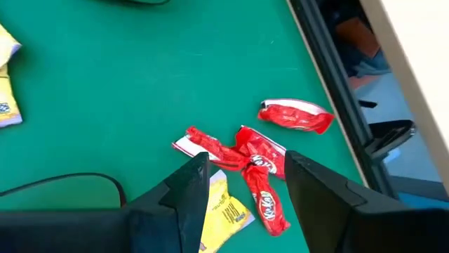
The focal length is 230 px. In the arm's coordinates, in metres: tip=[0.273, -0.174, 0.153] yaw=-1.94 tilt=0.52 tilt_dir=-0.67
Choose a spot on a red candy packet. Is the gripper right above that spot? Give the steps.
Red candy packet: pixel (297, 114)
Spot straight below the gripper: (210, 160)
Gap right in the picture ≈ 0.100 m
Gap up in the picture ≈ 0.053 m
Picture right, in the arm's axes = (cos(yaw), sin(yaw)) = (cos(-1.94), sin(-1.94)) = (-0.361, -0.933)
Picture up, in the arm's axes = (-sin(yaw), cos(yaw)) = (0.933, -0.361)
Move = gap right * picture right + gap up * picture up = 0.100 * (-0.361, -0.933) + 0.053 * (0.933, -0.361) = (0.013, -0.112) m
Target = tip + move = (0.273, -0.174) + (0.013, -0.112) = (0.286, -0.286) m
Distance to move = sqrt(0.013^2 + (-0.112)^2) = 0.113 m
Lined up (within 0.02 m)? 0.113 >= 0.02, so no
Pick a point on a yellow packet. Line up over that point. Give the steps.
Yellow packet: pixel (229, 217)
Spot straight below the gripper: (210, 160)
Gap right in the picture ≈ 0.021 m
Gap up in the picture ≈ -0.062 m
Picture right, in the arm's axes = (cos(yaw), sin(yaw)) = (cos(-1.94), sin(-1.94)) = (-0.361, -0.933)
Picture up, in the arm's axes = (-sin(yaw), cos(yaw)) = (0.933, -0.361)
Move = gap right * picture right + gap up * picture up = 0.021 * (-0.361, -0.933) + (-0.062) * (0.933, -0.361) = (-0.065, 0.003) m
Target = tip + move = (0.273, -0.174) + (-0.065, 0.003) = (0.208, -0.171) m
Distance to move = sqrt((-0.065)^2 + 0.003^2) = 0.065 m
Already lined up (within 0.02 m)? 0.065 >= 0.02, so no
